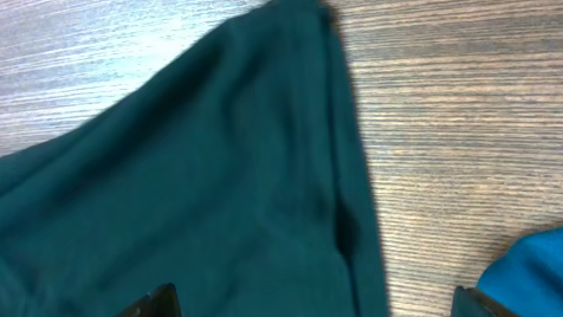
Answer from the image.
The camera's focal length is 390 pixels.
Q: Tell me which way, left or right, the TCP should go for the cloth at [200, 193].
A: left
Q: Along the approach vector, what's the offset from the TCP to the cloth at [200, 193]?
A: 11.7 centimeters
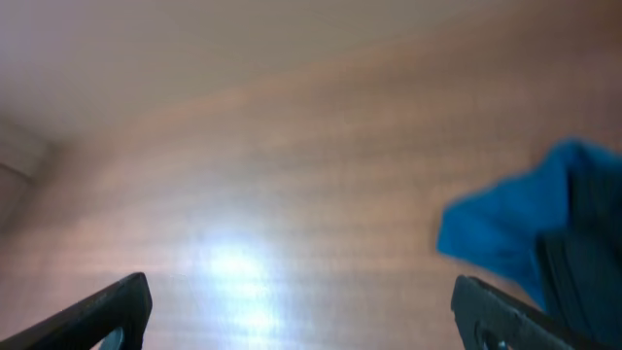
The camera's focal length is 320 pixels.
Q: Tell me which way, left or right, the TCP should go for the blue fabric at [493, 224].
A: right
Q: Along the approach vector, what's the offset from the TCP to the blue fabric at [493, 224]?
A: 20.2 centimeters
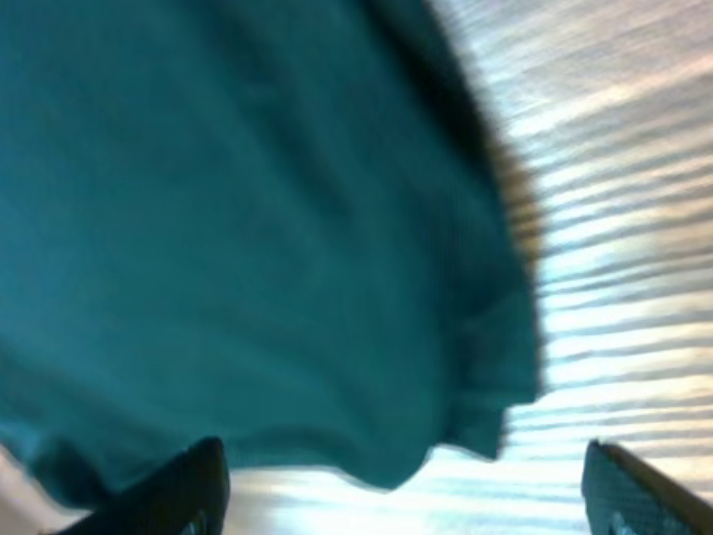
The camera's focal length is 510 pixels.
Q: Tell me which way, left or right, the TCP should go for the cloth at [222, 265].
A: left
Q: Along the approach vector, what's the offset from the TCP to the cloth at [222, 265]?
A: 7.9 centimeters
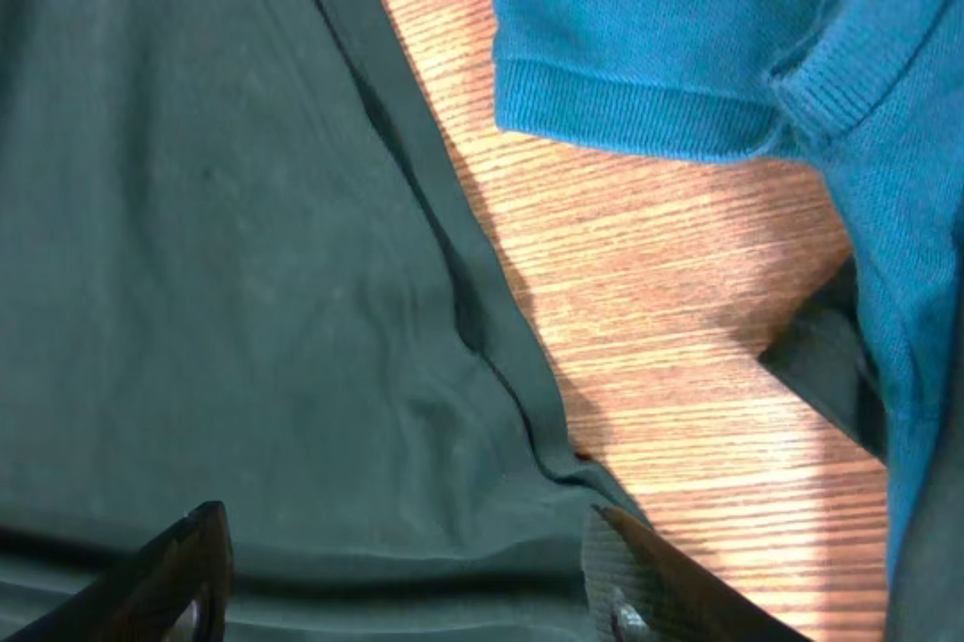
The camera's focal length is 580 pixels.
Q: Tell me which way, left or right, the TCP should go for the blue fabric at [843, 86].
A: right
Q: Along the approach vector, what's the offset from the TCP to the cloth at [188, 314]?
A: 13.4 centimeters
